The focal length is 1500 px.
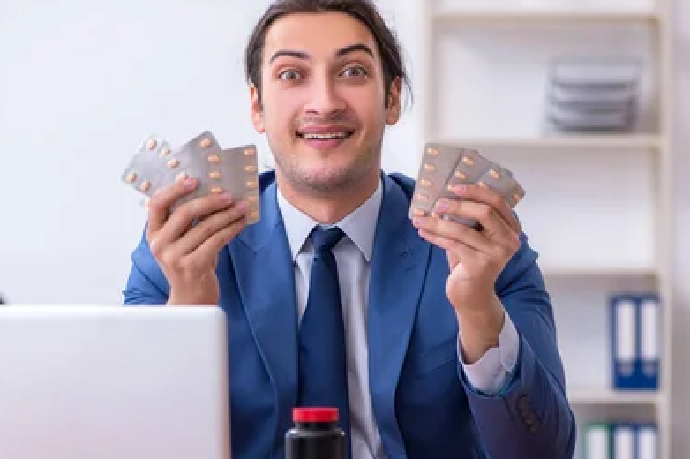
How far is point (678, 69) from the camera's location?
490 cm

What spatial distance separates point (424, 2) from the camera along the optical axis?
4722 millimetres

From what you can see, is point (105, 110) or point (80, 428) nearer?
point (80, 428)

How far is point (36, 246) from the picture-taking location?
4922 mm

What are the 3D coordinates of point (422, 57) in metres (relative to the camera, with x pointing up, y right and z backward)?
(0.55, 0.25, -4.80)

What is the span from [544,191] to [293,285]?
288 centimetres

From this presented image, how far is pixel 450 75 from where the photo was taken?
16.0 feet

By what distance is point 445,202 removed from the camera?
1811 mm

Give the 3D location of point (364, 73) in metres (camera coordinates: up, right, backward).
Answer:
(0.23, 0.03, -2.20)

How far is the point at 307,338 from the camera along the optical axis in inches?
80.7

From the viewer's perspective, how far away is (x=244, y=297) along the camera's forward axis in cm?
207

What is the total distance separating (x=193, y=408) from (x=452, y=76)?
365 cm

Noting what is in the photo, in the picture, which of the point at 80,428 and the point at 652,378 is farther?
the point at 652,378

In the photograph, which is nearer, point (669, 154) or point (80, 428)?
point (80, 428)

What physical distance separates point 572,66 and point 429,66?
0.46m

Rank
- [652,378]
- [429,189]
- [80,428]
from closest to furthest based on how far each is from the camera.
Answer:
[80,428], [429,189], [652,378]

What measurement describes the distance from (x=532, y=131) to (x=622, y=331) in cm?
72

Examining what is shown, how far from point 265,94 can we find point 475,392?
0.61m

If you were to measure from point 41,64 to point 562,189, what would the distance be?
1.75m

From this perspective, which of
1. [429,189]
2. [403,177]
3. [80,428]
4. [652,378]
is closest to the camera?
[80,428]

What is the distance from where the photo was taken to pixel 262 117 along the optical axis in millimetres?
2293

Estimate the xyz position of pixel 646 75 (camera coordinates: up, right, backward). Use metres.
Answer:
(0.50, 0.97, -4.89)

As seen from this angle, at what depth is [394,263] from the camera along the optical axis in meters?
2.10
